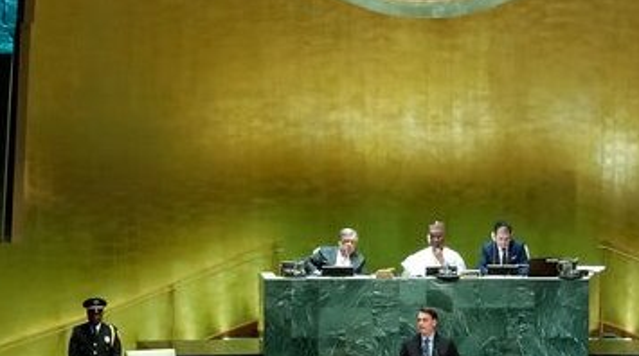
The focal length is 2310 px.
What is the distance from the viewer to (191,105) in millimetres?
21117

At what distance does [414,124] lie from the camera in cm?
2123

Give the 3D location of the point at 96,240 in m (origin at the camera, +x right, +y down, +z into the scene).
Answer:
(-2.01, 0.56, 20.94)

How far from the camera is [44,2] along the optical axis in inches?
823

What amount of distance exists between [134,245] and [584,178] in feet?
13.6

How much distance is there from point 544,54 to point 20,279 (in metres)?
5.16

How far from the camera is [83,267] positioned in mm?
20900

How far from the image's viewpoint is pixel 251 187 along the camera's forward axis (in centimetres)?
2118

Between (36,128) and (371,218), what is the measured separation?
10.3 ft

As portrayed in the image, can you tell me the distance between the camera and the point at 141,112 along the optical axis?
21.0 meters

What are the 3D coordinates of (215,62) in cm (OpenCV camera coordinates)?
(-95, -106, 2109)

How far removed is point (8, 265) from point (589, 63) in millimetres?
5558

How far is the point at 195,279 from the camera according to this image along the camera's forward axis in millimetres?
20998

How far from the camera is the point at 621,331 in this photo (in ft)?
68.7

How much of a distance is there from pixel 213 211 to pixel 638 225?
3886mm

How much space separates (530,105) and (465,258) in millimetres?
1526

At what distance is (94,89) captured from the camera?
2097 centimetres

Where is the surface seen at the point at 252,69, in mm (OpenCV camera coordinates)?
(-608, -995, 21143)
